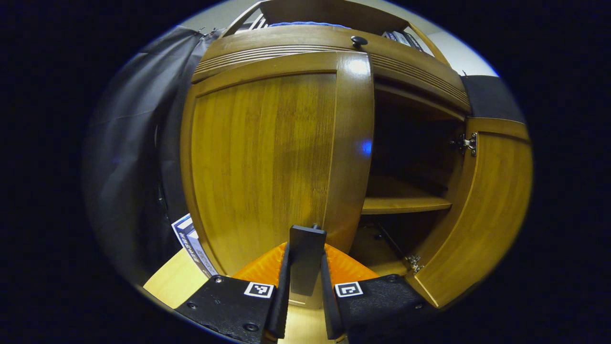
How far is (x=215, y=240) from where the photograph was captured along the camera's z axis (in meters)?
0.215

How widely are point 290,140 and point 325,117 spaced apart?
0.041m

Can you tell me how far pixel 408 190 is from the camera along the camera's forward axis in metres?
0.312

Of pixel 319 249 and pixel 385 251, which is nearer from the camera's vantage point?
pixel 319 249

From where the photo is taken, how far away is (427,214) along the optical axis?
0.303m

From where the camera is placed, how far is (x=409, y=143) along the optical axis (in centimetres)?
39.8

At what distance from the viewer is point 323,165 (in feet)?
0.448

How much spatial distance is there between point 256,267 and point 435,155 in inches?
17.08

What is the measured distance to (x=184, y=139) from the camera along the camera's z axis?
0.183 m

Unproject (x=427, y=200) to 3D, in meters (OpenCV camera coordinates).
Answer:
(0.259, 0.063, 0.243)

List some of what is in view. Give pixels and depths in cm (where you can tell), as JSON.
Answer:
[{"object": "dark knob", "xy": [359, 41]}, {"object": "wooden shoe cabinet", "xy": [334, 48]}, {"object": "shelf", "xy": [405, 204], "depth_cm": 23.2}, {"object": "printed box", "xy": [191, 243], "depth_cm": 25.4}]

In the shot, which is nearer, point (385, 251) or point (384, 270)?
point (384, 270)

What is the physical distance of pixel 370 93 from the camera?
0.354 ft

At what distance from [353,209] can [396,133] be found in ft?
1.493

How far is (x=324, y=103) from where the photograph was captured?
12.4cm

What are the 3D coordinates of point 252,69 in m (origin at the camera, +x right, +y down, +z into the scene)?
(-0.061, -0.137, 0.128)

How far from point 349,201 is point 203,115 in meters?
0.224

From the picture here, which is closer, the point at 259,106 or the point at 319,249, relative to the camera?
the point at 319,249
